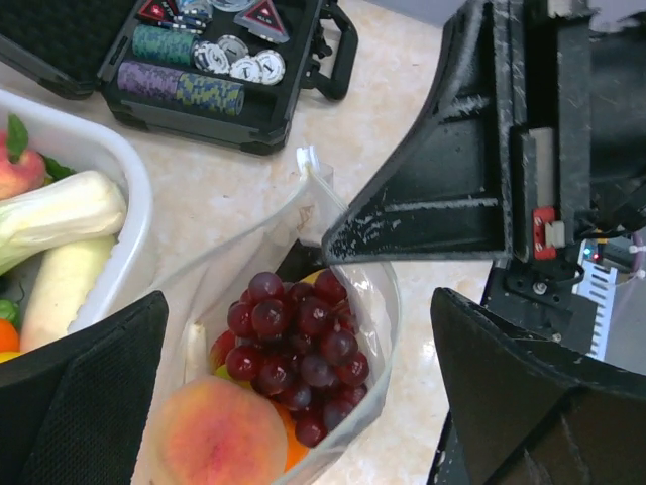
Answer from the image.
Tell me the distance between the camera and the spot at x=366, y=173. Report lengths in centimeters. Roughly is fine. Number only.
52
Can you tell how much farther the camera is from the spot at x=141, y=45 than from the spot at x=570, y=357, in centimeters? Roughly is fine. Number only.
39
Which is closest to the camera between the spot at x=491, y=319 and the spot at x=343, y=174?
spot at x=491, y=319
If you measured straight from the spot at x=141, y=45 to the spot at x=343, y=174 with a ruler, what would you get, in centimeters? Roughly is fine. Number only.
27
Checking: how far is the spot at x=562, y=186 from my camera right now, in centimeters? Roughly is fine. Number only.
16
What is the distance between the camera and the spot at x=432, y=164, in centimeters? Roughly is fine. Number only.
18
